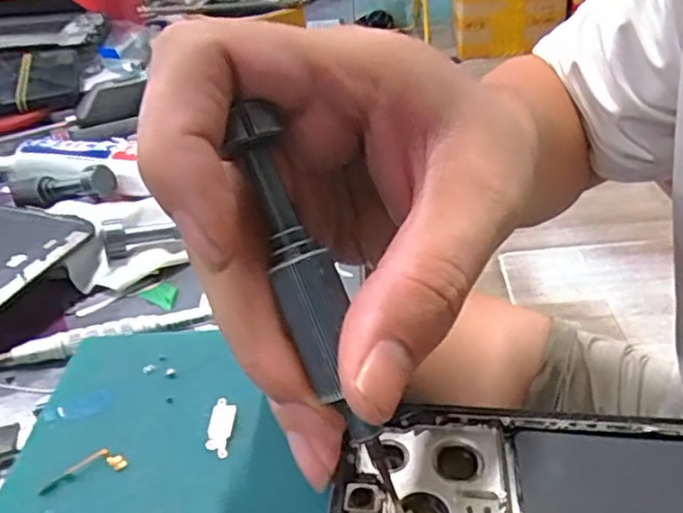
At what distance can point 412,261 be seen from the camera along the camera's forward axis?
154 mm

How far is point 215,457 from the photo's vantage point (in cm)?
19.9

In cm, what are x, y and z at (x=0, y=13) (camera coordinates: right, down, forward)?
(-28.5, -20.3, 57.5)

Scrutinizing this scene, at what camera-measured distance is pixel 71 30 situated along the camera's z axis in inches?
21.71

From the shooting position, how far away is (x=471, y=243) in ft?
0.53

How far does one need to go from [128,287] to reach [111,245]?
0.02 metres

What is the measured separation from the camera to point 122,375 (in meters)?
0.23

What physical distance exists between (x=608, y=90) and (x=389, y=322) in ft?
0.88

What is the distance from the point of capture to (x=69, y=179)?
35.6cm

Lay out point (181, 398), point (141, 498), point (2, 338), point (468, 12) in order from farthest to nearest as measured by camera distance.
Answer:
point (468, 12)
point (2, 338)
point (181, 398)
point (141, 498)

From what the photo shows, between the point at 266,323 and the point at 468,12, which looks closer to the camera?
the point at 266,323

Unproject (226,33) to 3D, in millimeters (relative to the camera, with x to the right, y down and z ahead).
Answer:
(-25, -49, 149)

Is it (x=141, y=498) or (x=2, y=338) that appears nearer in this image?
(x=141, y=498)

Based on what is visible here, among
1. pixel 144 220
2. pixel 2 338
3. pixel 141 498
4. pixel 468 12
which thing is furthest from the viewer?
pixel 468 12

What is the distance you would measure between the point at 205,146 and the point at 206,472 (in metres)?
0.10

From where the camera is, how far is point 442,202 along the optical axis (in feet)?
0.55

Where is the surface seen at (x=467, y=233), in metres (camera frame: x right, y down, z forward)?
(0.031, -0.006, 0.163)

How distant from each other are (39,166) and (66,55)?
0.19 meters

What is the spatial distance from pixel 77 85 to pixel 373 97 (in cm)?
43.0

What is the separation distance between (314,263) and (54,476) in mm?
107

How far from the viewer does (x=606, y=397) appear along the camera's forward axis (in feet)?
1.68

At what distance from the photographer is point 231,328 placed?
0.16 meters
